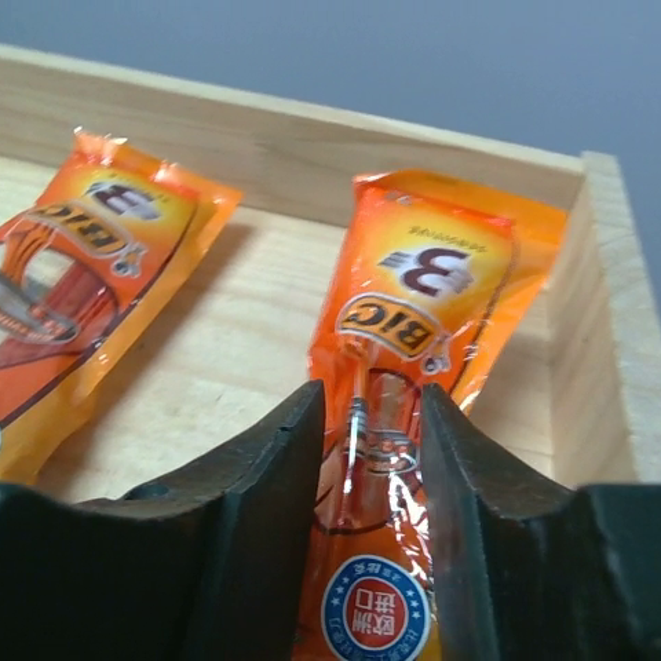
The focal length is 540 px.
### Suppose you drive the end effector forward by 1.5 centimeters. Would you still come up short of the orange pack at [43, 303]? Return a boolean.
true

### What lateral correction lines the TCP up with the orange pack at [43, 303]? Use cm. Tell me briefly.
Should be 10.3 centimeters to the left.

